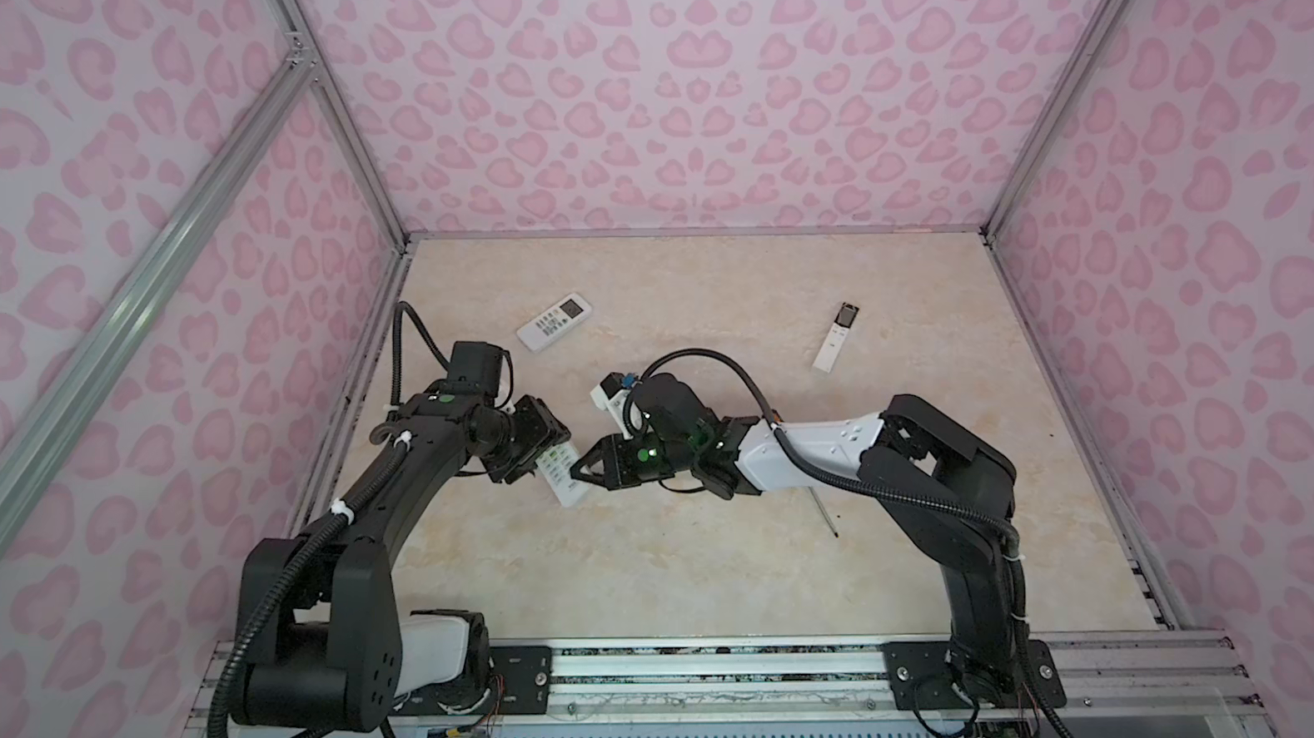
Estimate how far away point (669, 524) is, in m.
0.872
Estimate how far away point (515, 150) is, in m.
1.119
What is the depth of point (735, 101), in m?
1.055
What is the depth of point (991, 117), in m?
1.084
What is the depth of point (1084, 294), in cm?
103.2
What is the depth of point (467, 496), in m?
0.883
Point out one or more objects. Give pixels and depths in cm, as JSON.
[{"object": "slim white remote with display", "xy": [838, 330], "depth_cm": 105.9}, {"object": "aluminium diagonal frame bar", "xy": [33, 429], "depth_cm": 53.2}]
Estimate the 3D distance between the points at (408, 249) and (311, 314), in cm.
27.1
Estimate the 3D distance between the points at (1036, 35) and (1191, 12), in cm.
19.2
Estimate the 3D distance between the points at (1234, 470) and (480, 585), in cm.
96.5
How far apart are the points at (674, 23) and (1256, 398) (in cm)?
89.7
